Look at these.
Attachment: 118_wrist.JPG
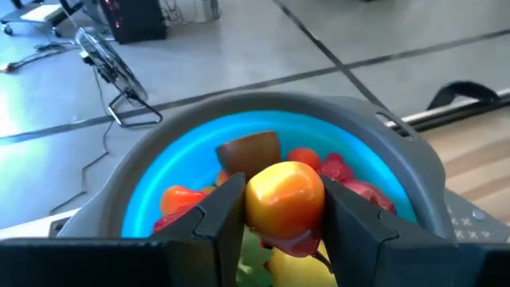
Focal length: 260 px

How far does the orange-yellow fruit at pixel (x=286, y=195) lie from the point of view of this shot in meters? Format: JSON {"value_m": 0.083}
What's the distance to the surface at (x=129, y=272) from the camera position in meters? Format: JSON {"value_m": 0.035}
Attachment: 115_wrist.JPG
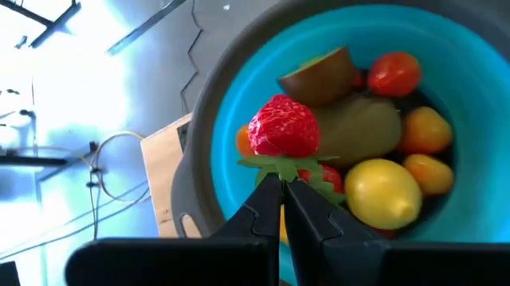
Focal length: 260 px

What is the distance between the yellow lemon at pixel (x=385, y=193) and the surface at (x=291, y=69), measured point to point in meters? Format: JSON {"value_m": 0.109}
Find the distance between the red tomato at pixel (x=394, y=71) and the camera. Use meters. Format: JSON {"value_m": 0.160}
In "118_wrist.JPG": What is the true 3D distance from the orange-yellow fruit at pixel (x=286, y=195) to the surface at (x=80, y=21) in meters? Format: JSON {"value_m": 3.488}
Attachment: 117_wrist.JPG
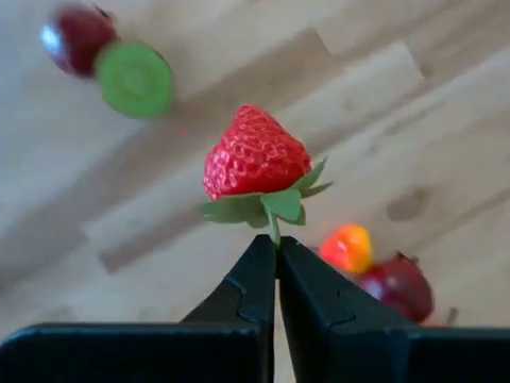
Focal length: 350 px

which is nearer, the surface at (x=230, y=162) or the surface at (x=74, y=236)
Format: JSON {"value": "surface at (x=230, y=162)"}
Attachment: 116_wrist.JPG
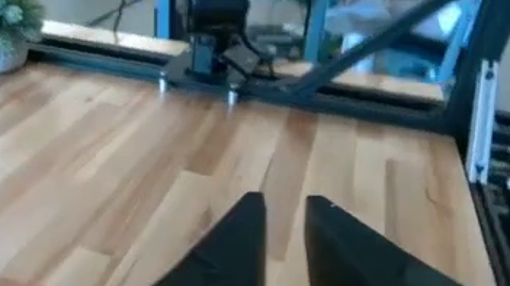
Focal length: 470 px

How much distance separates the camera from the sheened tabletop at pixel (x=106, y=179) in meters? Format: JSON {"value_m": 0.500}
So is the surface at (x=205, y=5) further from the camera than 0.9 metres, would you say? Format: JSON {"value": false}
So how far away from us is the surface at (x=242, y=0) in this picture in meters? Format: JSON {"value_m": 0.637}
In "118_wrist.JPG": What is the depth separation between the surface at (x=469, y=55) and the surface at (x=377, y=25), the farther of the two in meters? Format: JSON {"value_m": 0.444}
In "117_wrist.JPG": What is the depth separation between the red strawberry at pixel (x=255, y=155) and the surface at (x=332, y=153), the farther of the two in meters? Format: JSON {"value_m": 0.160}
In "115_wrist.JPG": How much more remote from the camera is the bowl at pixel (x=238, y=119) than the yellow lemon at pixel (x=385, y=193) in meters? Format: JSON {"value_m": 0.054}
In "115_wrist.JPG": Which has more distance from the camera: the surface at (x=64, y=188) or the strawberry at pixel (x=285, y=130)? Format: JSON {"value": "surface at (x=64, y=188)"}
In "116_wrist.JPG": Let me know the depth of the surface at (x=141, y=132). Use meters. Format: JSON {"value_m": 0.589}
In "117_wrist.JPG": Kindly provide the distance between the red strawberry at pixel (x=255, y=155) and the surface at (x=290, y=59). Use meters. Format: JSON {"value_m": 0.183}
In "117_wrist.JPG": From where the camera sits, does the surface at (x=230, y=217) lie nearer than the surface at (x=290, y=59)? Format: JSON {"value": true}
